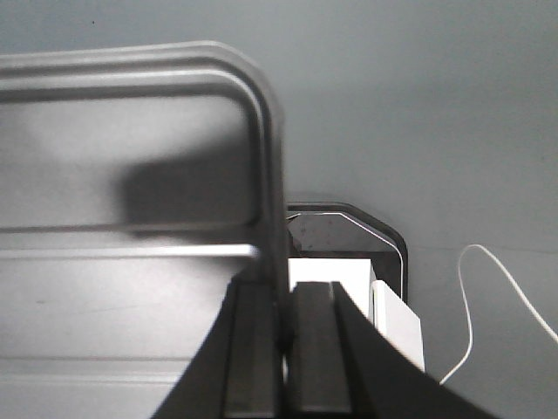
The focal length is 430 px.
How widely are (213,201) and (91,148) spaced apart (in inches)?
1.53

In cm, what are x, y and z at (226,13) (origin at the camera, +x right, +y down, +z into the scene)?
(-13.9, -47.7, 113.5)

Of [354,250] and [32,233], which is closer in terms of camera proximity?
[32,233]

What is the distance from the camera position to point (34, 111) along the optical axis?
125 mm

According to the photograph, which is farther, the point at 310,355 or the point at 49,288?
the point at 49,288

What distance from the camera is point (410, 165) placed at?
910mm

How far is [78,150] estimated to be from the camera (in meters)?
0.13

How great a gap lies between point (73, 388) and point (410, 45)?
1062 millimetres

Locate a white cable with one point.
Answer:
(467, 298)

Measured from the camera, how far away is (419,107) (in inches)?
35.35

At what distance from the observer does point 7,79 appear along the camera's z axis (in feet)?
0.39

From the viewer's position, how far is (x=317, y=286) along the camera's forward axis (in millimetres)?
111

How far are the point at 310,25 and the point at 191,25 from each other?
334 mm

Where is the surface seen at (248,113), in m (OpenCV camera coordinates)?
(-0.009, -0.023, 0.119)

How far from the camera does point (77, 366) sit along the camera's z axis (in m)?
0.15

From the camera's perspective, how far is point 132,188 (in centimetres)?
13.2

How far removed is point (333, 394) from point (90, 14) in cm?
134.7

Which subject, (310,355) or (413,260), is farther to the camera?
(413,260)
